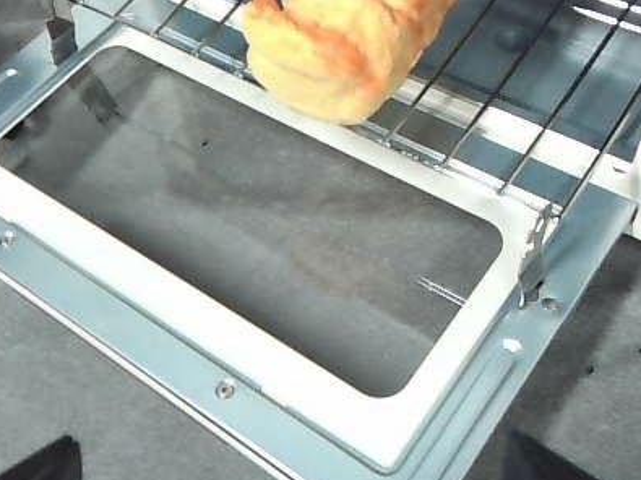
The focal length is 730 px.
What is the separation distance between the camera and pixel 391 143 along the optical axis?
0.316 metres

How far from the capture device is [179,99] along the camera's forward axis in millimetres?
406

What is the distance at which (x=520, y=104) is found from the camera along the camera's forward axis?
358 millimetres

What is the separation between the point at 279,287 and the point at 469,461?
13.0 cm

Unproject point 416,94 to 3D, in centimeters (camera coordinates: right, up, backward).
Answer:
(4.1, 6.2, -32.1)

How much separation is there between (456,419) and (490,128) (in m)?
0.124

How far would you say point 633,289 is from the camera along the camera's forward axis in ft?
1.030

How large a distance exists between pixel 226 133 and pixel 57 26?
97mm

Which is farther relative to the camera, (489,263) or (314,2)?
(489,263)

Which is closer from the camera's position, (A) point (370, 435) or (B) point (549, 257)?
(A) point (370, 435)

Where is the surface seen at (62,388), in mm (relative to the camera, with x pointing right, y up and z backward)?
(-118, -68, -326)

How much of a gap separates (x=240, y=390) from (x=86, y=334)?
0.064 metres

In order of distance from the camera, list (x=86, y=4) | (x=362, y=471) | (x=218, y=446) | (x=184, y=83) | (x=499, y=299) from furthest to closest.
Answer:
(x=184, y=83), (x=86, y=4), (x=218, y=446), (x=499, y=299), (x=362, y=471)

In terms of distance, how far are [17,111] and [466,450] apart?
0.247 m

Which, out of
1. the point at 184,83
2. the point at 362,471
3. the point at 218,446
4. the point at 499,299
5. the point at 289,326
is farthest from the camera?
the point at 184,83

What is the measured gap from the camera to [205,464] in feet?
0.983

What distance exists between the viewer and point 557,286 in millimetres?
270

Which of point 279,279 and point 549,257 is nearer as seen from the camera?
point 549,257

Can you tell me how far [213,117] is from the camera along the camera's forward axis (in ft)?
1.298

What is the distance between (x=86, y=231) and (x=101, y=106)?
140mm

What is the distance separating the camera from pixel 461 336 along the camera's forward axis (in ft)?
0.861

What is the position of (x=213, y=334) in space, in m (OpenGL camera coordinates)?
(-0.040, -0.035, -0.268)

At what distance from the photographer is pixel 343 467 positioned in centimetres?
23.8
